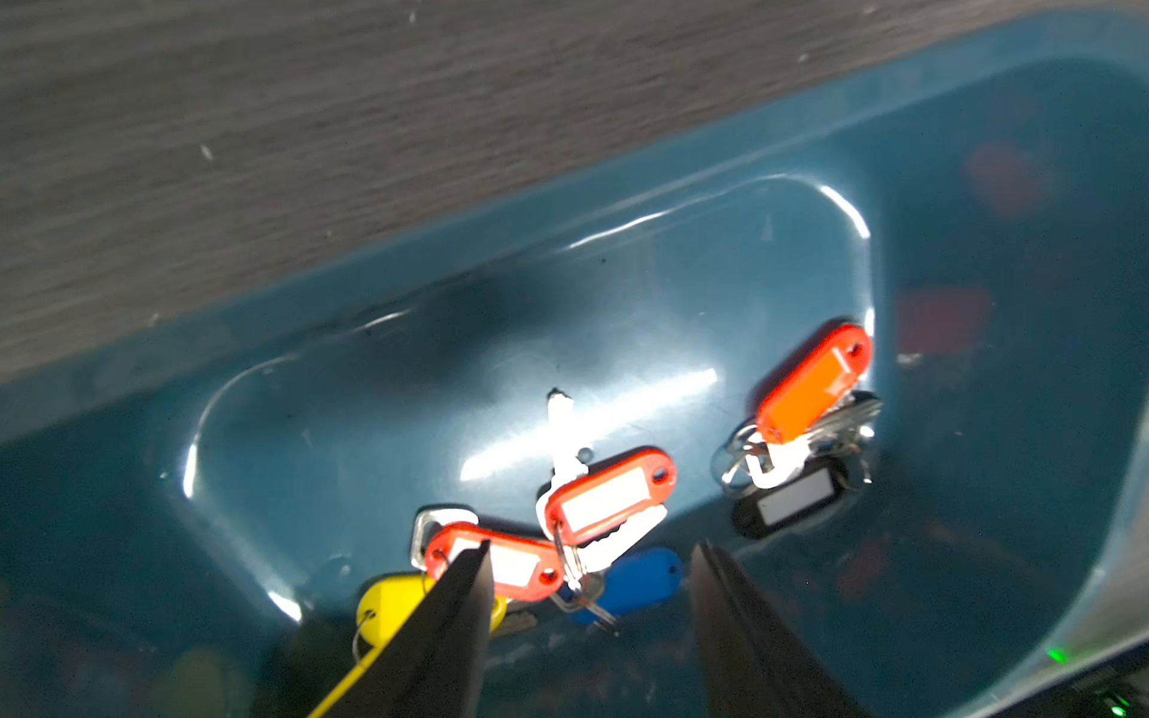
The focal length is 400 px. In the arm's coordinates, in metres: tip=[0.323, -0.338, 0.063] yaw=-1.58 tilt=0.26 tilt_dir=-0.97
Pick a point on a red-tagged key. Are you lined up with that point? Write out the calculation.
Red-tagged key: at (600, 499)
Spot straight below the gripper: (554, 474)
Error right in the picture ≈ 0.015 m
Error up in the picture ≈ -0.009 m
Picture right, in the arm's axes = (cos(yaw), sin(yaw)) = (cos(-1.58), sin(-1.58)) = (-0.009, -1.000)
Picture up, in the arm's axes = (-sin(yaw), cos(yaw)) = (1.000, -0.009)
Move = error right × picture right + error up × picture up = 0.015 × (-0.009, -1.000) + (-0.009) × (1.000, -0.009) = (-0.009, -0.015) m
New position = tip + move = (0.323, -0.338) + (-0.009, -0.015) = (0.314, -0.353) m
Distance to move = √((-0.009)² + (-0.015)²) = 0.017 m
Lined up (within 0.02 m)? 0.017 < 0.02, so yes
